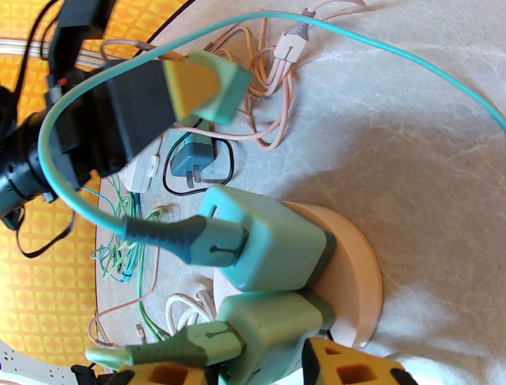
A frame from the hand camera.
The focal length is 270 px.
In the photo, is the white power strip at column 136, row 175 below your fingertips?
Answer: No
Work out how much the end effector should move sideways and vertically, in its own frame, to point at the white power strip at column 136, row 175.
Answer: Left by 16.0 cm and down by 2.1 cm
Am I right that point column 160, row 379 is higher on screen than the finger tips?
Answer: No
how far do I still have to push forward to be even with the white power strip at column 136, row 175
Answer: About 23.5 cm
